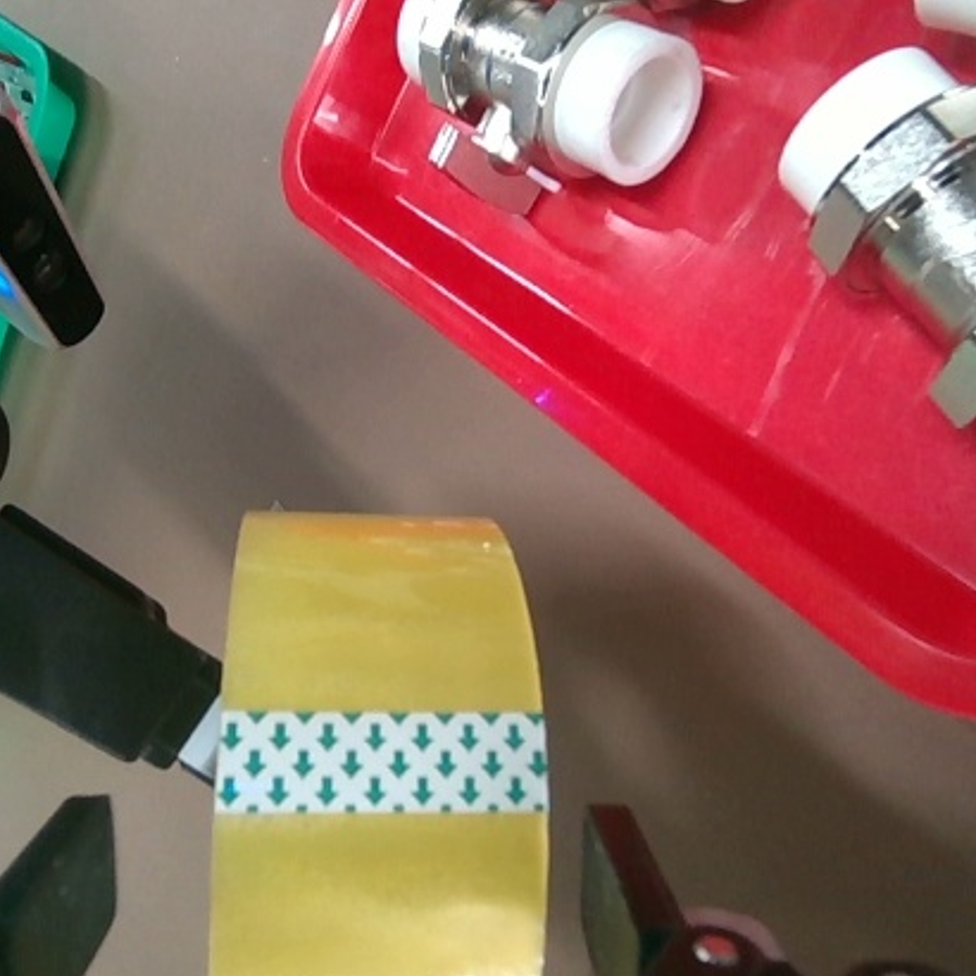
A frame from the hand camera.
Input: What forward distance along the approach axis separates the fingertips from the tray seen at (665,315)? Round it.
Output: 13 centimetres
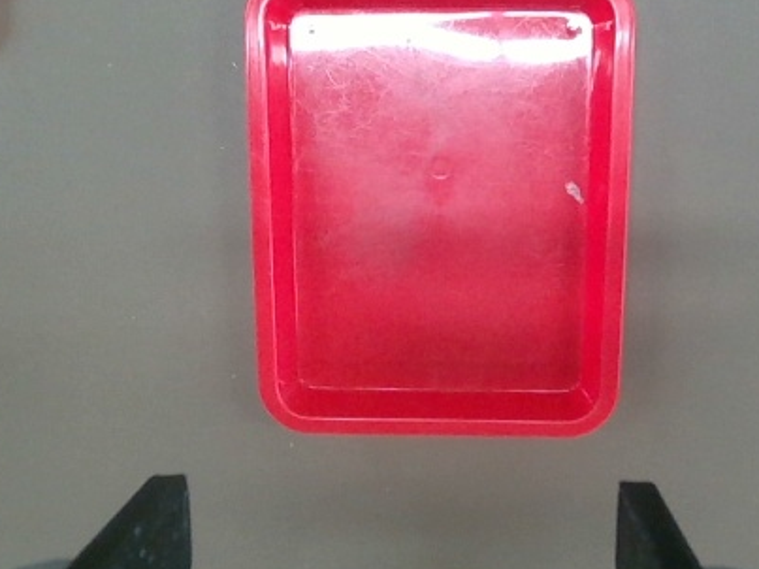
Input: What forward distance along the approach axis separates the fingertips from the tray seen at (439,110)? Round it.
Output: 38 centimetres
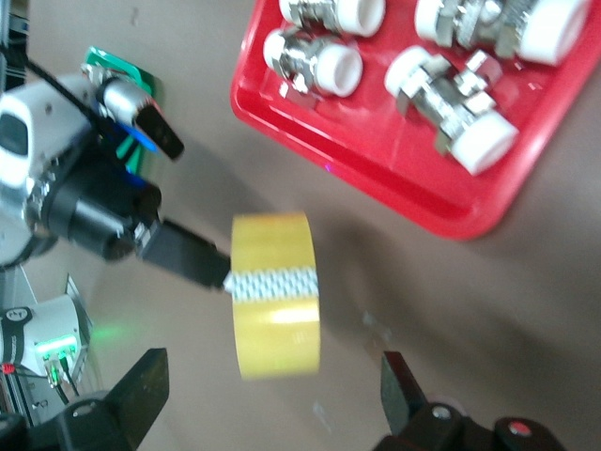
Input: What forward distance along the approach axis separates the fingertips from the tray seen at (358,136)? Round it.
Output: 21 centimetres
